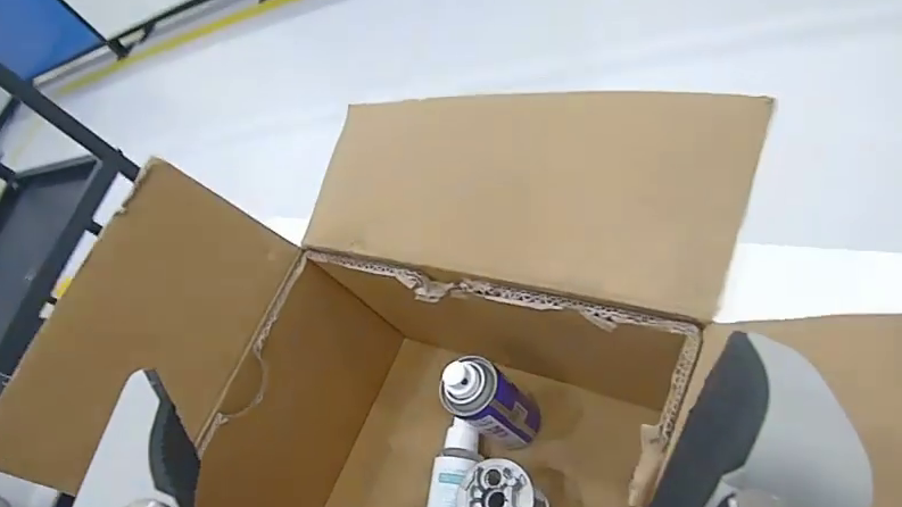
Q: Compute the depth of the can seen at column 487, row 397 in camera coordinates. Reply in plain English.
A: From the viewpoint of this photo, the can seen at column 487, row 397 is 35.9 cm away.
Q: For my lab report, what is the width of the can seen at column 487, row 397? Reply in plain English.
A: The physical width of the can seen at column 487, row 397 comes out to 4.1 cm.
